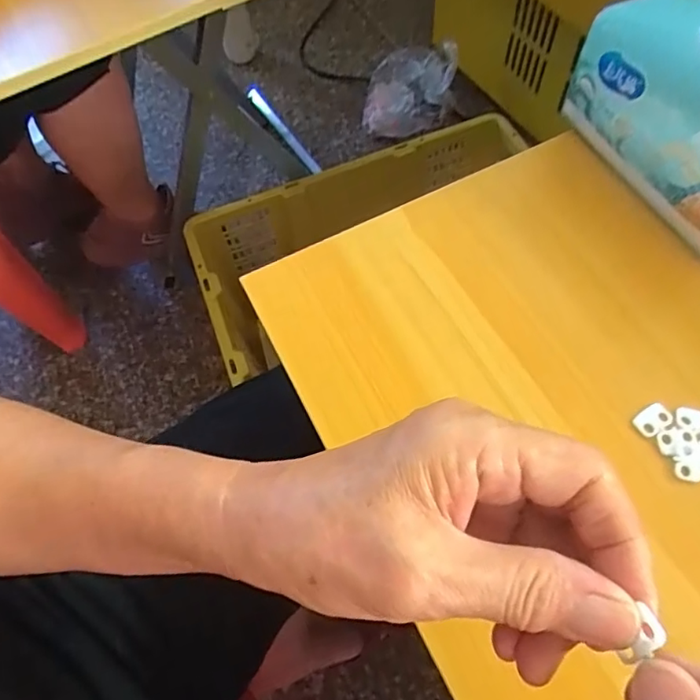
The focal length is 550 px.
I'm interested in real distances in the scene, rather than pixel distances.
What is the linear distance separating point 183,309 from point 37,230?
32.5 cm

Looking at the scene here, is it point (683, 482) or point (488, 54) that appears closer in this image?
point (683, 482)

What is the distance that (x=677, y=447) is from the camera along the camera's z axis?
10.67 inches

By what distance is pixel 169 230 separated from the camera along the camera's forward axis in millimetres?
890

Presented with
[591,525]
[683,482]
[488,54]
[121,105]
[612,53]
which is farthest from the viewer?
[488,54]

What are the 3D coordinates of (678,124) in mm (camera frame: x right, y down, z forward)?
(180, -123, 304)

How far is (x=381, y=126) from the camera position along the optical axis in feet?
3.493

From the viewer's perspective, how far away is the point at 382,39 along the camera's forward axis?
1229 millimetres

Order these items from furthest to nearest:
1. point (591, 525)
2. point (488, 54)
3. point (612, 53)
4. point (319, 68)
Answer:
point (319, 68) → point (488, 54) → point (612, 53) → point (591, 525)

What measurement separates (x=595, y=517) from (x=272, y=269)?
0.762ft

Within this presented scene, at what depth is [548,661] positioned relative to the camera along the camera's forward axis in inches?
6.78

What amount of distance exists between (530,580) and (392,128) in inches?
40.88

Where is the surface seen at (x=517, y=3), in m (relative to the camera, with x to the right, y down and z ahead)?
(0.279, -0.577, 0.924)

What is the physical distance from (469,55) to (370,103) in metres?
0.206

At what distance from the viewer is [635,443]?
27.6cm

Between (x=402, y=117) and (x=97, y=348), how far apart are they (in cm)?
69.2

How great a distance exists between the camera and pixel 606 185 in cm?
35.2

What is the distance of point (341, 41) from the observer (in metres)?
1.234

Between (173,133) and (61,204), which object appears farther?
(173,133)

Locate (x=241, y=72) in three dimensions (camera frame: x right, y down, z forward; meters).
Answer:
(-0.233, -0.599, 1.196)

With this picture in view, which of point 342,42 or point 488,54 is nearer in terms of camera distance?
point 488,54

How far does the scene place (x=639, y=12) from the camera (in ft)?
1.001

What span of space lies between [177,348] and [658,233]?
76.5 cm
